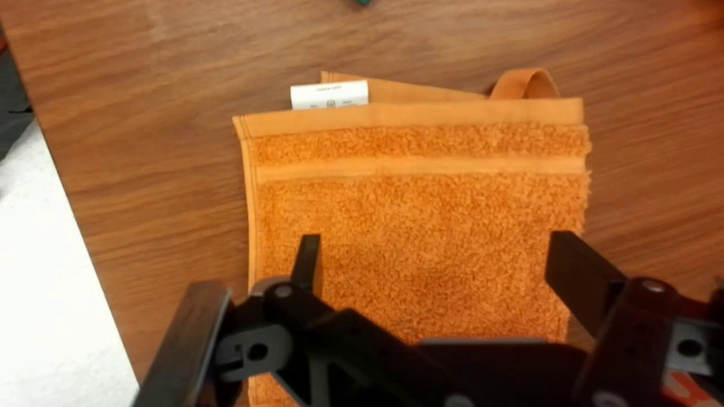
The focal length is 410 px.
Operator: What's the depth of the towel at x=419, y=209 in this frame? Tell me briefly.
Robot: It's roughly 22.4 cm from the lens.
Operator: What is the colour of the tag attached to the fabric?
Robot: The tag is white.
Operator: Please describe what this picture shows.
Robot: The picture shows a folded orange towel with a hanging loop and a white tag lying on a brown wood-grain surface, with the dark jaws of a gripper in the foreground.
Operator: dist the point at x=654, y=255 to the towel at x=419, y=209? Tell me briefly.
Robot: approx 14.7 cm
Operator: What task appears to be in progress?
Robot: The gripper appears to be positioned to handle a folded cloth, although the exact task is not certain.
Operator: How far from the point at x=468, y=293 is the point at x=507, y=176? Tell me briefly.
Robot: Approximately 7.1 cm.
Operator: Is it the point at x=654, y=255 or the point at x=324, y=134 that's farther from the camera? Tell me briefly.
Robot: The point at x=654, y=255 sits farther back.
